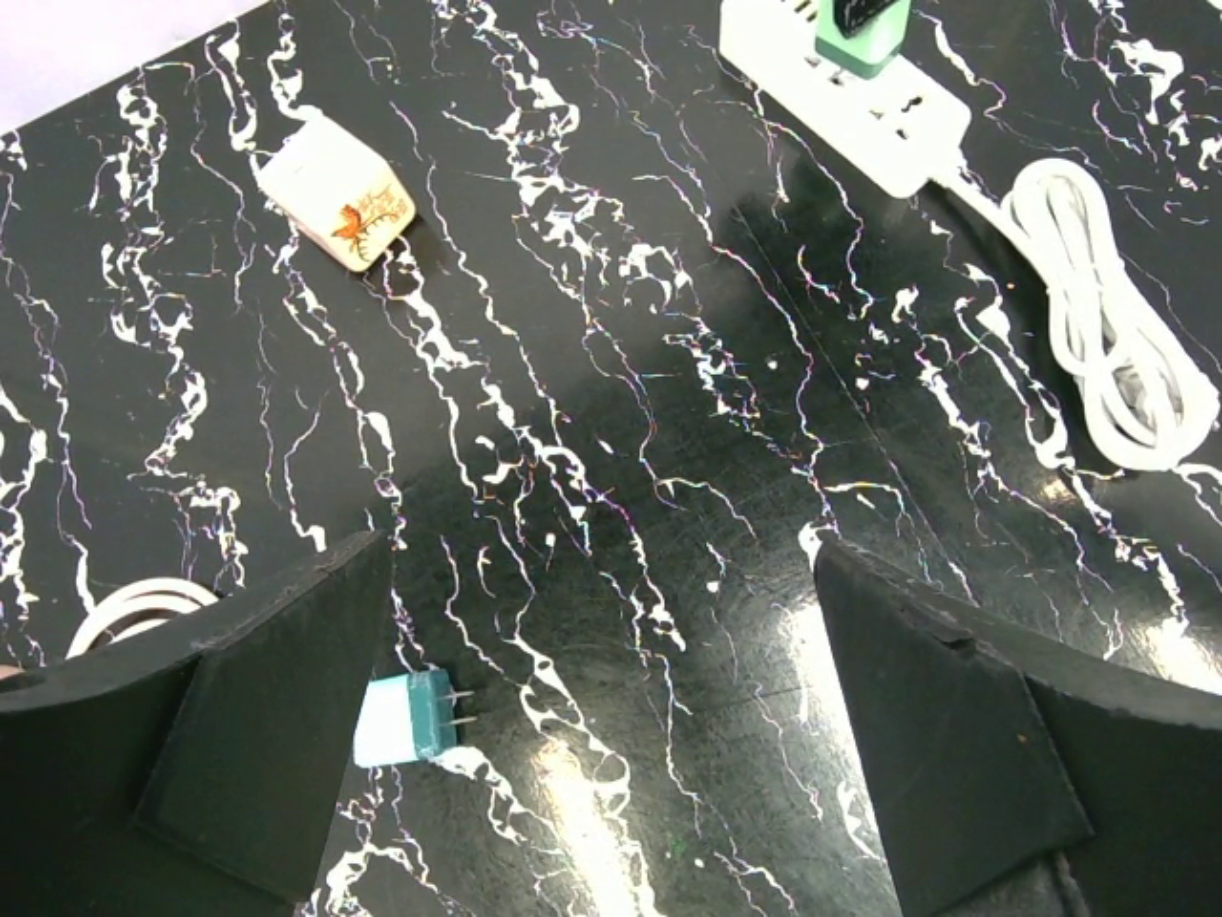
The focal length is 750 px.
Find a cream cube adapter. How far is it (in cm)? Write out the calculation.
Position in the image: (338, 191)
Edges: (300, 230), (377, 153)
Apparent span = sqrt((377 - 300)^2 + (230 - 153)^2) = 109 px
Real span ≈ 6.1 cm
Distance from the camera = focal length * real span / apparent span = 750 * 6.1 / 109 = 42.0 cm
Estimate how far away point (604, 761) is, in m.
0.37
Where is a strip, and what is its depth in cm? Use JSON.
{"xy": [869, 115], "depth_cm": 40.8}
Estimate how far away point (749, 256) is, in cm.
42.9
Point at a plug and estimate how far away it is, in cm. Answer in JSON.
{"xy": [854, 35], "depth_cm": 37.0}
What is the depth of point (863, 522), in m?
0.39
